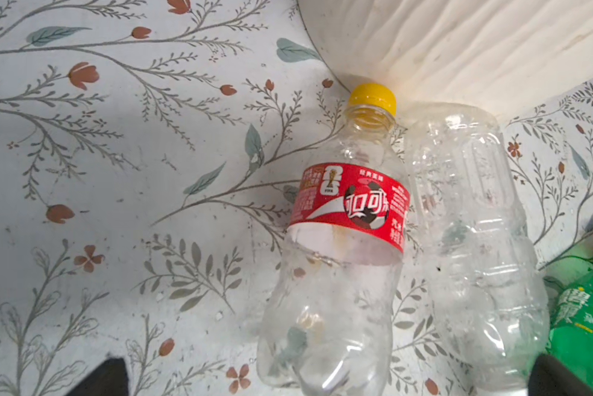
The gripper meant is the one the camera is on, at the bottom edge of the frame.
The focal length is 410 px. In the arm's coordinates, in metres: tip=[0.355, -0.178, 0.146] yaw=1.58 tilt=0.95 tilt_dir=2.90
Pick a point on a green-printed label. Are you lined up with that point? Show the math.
Green-printed label: pixel (585, 309)
Spot straight below the gripper: (239, 368)
Offset right in the picture ≈ 0.211 m
Offset up in the picture ≈ 0.027 m
Picture right, in the arm's axes = (cos(yaw), sin(yaw)) = (cos(1.58), sin(1.58)) = (-0.009, 1.000)
Picture up, in the arm's axes = (-sin(yaw), cos(yaw)) = (-1.000, -0.009)
Move = offset right × picture right + offset up × picture up = 0.211 × (-0.009, 1.000) + 0.027 × (-1.000, -0.009) = (-0.029, 0.211) m
Target = tip + move = (0.355, -0.178) + (-0.029, 0.211) = (0.326, 0.033) m
Distance to move = √((-0.029)² + 0.211²) = 0.213 m
Lined up (within 0.02 m)? 0.213 ≥ 0.02, so no
